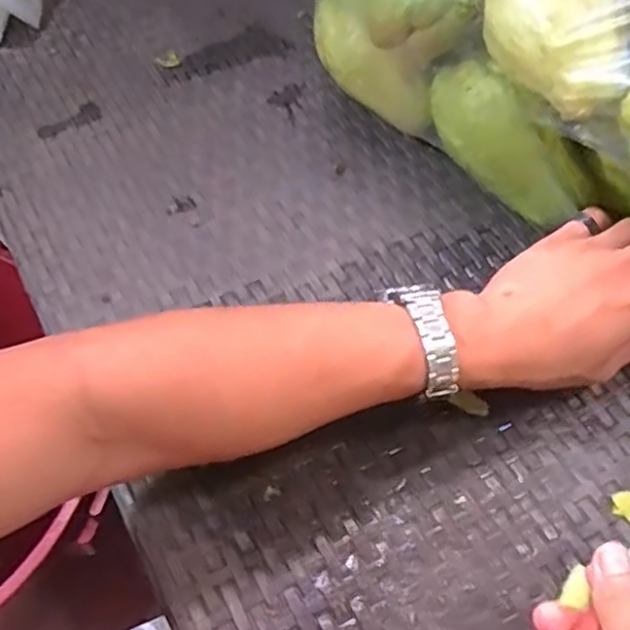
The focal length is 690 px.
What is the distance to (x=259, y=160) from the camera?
1.838 feet

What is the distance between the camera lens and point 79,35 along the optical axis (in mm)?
638

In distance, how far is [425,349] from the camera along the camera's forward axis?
379 mm

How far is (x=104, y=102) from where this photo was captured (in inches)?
23.38

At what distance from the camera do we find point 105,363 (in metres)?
0.303

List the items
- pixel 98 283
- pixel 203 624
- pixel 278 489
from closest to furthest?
pixel 203 624
pixel 278 489
pixel 98 283

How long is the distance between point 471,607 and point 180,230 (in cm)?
32.4

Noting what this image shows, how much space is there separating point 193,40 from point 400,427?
418 mm

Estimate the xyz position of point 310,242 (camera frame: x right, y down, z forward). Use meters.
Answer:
(-0.004, -0.054, 0.521)

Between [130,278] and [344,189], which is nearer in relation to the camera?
[130,278]

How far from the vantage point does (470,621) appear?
14.83 inches

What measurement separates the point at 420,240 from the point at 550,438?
172 mm

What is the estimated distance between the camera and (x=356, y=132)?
59.2 centimetres

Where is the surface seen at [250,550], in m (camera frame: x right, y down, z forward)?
(-0.037, 0.134, 0.390)

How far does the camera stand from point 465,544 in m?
0.400

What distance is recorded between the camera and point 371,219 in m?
0.533

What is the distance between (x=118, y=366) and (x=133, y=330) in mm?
27

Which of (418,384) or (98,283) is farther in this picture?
(98,283)

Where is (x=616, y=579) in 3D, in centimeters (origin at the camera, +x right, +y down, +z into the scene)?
(13.4, 11.8, 31.3)

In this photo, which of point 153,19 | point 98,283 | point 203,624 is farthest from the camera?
point 153,19

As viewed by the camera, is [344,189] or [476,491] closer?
[476,491]

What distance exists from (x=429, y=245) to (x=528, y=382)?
15.0 cm

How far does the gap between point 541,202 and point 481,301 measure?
108 millimetres
